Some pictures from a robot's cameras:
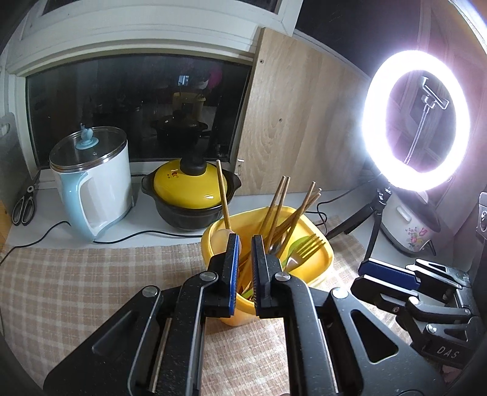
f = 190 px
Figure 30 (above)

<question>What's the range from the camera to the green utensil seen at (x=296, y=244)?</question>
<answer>Looks like 0.241m.</answer>
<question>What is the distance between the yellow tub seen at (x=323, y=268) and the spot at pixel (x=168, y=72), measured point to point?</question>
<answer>It's about 0.477m.</answer>
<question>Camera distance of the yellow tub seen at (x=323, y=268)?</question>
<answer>0.194m.</answer>
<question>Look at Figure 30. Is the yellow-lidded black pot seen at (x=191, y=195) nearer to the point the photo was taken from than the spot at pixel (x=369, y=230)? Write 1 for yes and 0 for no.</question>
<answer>1</answer>
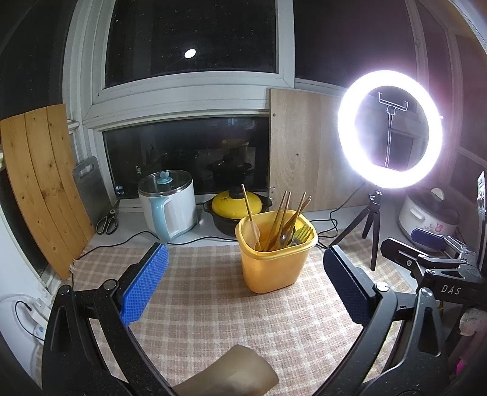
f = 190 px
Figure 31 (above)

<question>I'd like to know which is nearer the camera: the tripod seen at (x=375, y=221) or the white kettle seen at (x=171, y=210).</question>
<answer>It's the tripod.</answer>
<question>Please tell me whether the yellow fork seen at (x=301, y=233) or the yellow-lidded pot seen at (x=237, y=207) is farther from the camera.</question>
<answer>The farther one is the yellow-lidded pot.</answer>
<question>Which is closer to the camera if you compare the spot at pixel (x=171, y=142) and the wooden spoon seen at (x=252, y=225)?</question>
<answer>The wooden spoon seen at (x=252, y=225).</answer>
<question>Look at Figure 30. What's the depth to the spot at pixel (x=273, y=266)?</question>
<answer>Around 0.089m.</answer>
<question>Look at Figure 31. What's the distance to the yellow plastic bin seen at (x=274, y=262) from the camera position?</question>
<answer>It's 0.302m away.</answer>
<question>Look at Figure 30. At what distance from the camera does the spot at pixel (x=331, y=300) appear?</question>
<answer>I'd say 0.061m.</answer>
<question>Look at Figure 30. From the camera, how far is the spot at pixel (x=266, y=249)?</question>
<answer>It's 0.239m away.</answer>
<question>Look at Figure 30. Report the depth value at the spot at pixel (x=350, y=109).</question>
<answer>The camera is 0.472m from the spot at pixel (x=350, y=109).</answer>
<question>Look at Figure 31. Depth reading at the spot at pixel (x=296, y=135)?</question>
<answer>The camera is 0.555m from the spot at pixel (x=296, y=135).</answer>
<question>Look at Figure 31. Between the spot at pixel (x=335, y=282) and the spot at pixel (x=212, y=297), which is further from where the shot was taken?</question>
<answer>The spot at pixel (x=212, y=297), I'd say.</answer>
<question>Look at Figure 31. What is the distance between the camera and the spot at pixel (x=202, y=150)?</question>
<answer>About 0.641m.</answer>
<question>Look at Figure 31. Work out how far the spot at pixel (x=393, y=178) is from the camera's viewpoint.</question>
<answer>Approximately 0.324m.</answer>
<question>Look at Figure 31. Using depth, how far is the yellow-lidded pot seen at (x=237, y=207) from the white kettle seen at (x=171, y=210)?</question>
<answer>0.180m</answer>
